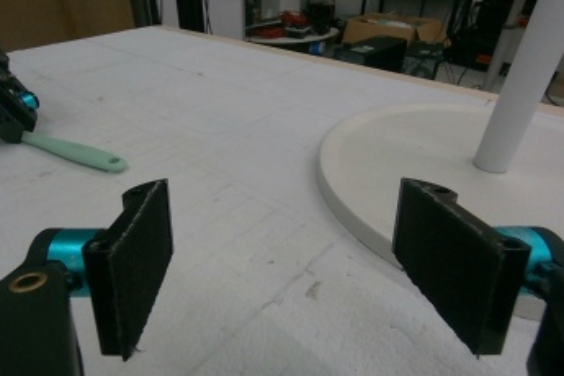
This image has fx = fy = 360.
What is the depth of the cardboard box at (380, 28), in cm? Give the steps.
Actual span ≈ 64.4 cm
Edges: (345, 28), (443, 28)
Span in the image = 443 − 345 = 98 px
Distance = focal length × actual span ÷ span in the image = 360 × 64.4 ÷ 98 = 236.6 cm
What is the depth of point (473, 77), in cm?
200.7
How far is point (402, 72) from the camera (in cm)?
173.5
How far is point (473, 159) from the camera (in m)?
0.22
